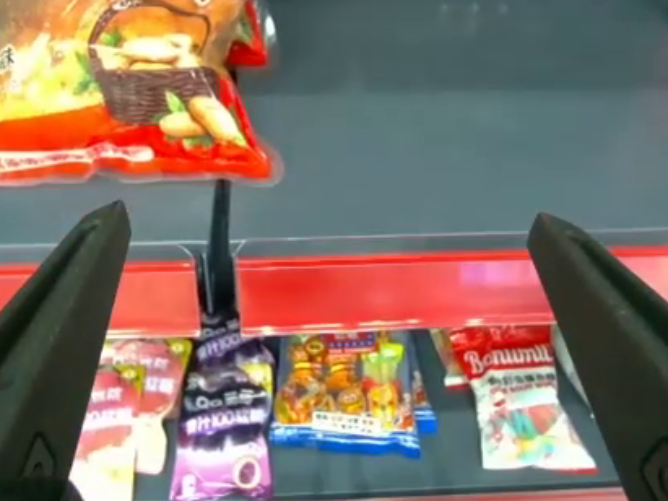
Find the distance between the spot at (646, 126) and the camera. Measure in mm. 345
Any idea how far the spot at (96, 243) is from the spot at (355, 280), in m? 0.164
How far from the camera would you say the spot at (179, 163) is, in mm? 283
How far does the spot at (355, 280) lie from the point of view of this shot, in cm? 25.6
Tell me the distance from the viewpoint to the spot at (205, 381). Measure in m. 0.635
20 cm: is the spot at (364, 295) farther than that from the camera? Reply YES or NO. YES
